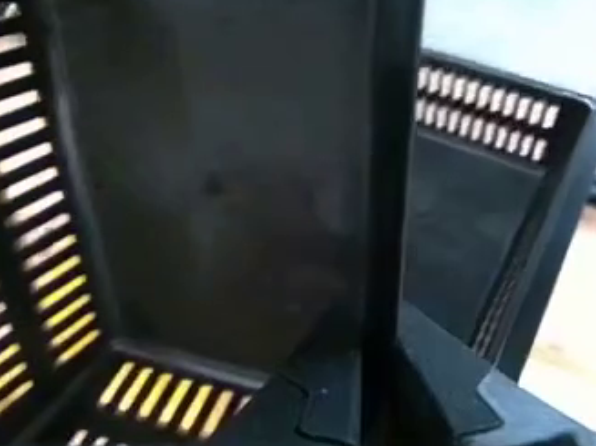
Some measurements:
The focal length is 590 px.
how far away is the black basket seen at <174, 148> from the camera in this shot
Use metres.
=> 0.169 metres
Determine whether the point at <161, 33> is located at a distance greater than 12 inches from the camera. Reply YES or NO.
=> NO
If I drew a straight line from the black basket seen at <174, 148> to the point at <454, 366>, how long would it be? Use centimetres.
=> 11.5 centimetres
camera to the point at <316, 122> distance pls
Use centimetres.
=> 15.3 centimetres
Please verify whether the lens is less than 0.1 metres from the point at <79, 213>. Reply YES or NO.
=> NO
